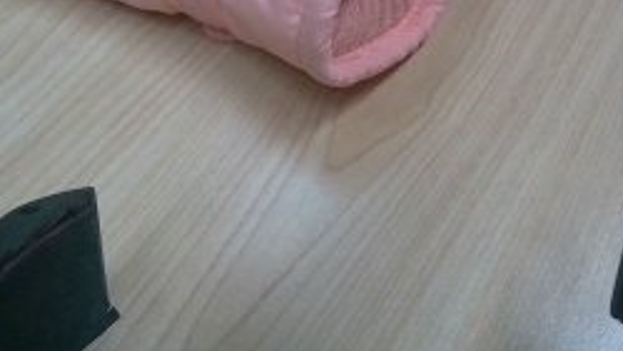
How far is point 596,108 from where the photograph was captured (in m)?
0.148

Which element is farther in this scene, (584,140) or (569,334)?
(584,140)

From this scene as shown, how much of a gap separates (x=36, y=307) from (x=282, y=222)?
71 mm

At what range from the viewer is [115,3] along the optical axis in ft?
0.630

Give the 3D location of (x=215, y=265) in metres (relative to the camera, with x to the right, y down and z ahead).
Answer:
(-0.023, 0.022, 0.129)

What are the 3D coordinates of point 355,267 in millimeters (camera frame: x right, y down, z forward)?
(10, 22, 126)

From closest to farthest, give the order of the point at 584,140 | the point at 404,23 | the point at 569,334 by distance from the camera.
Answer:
the point at 569,334, the point at 584,140, the point at 404,23

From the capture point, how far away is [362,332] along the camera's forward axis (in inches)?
4.60

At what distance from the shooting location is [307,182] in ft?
0.462

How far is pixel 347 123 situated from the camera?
5.97 inches

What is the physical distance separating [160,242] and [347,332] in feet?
0.168

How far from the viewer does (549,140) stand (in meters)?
0.143

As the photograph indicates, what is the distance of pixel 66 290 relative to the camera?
0.253ft

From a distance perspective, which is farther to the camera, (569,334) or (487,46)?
(487,46)

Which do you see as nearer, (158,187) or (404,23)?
(158,187)

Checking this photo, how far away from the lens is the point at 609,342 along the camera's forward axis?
11.2 centimetres

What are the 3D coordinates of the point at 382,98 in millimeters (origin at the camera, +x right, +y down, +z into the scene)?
(20, -22, 156)

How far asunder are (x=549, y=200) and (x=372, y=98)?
55 millimetres

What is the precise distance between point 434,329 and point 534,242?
0.033 m

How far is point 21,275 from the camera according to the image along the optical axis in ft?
0.221

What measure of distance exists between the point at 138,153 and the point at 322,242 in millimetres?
60

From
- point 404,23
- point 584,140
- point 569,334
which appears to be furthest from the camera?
point 404,23

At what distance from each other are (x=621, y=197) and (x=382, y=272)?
0.204 feet
